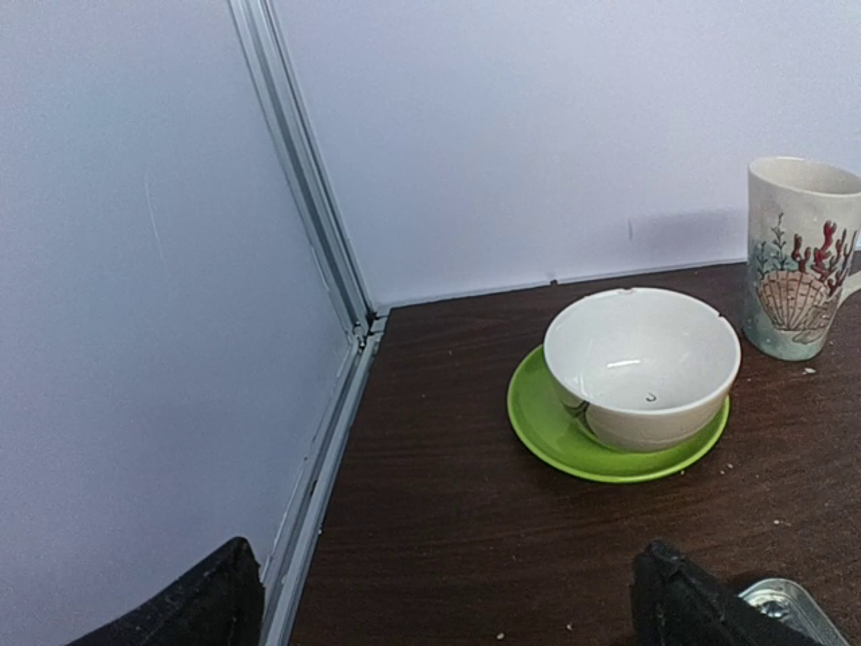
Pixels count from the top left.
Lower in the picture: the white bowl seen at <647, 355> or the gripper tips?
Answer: the gripper tips
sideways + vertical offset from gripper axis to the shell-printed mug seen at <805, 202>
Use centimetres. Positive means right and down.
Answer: (22.4, -7.6)
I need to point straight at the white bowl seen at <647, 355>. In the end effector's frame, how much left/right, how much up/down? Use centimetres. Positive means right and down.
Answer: (13.8, 4.5)
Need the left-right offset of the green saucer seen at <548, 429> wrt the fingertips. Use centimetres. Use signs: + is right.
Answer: 6.6
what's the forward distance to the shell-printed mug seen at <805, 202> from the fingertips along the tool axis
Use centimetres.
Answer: 16.6
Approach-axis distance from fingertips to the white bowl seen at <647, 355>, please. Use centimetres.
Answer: 19.6
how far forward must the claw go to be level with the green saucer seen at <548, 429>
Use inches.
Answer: 6.7
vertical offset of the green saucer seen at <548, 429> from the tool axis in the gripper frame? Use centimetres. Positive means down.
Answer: 8.5
